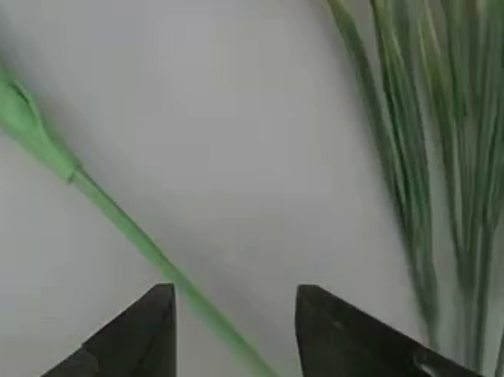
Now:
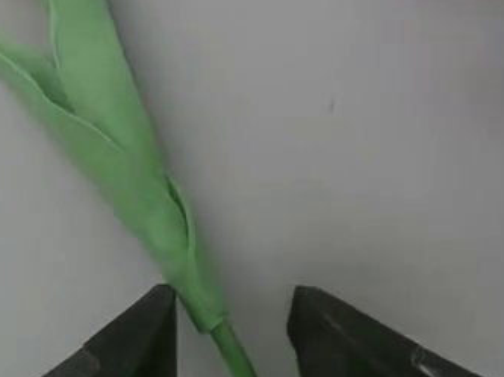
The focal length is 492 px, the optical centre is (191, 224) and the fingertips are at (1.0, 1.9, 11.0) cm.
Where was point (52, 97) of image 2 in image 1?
out of view
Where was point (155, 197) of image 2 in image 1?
[2, 93]
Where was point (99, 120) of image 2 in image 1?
out of view
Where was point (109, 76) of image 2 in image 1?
out of view
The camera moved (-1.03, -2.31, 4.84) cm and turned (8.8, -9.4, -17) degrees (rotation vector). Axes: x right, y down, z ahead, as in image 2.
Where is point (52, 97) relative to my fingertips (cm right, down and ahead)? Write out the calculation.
Same point in image 1: out of view, so can't triangulate
Depth ≈ 11.5 cm
Right of the camera = (x - centre x) * depth / focal length = (52 - 191) * 11.5 / 492 = -3.2 cm
Down from the camera = (y - centre y) * depth / focal length = (97 - 224) * 11.5 / 492 = -3.0 cm
From the fingertips = (right, down, depth) - fingertips = (-3.2, -3.0, 11.5) - (1.0, 1.9, 11.0) = (-4.2, -4.9, 0.5) cm
Between the fingers? no
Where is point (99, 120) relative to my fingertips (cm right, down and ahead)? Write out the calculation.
Same point in image 1: out of view, so can't triangulate
Depth ≈ 10.8 cm
Right of the camera = (x - centre x) * depth / focal length = (99 - 191) * 10.8 / 492 = -2.0 cm
Down from the camera = (y - centre y) * depth / focal length = (120 - 224) * 10.8 / 492 = -2.3 cm
From the fingertips = (right, down, depth) - fingertips = (-2.0, -2.3, 10.8) - (1.0, 1.9, 11.0) = (-3.0, -4.2, -0.2) cm
Between the fingers? no
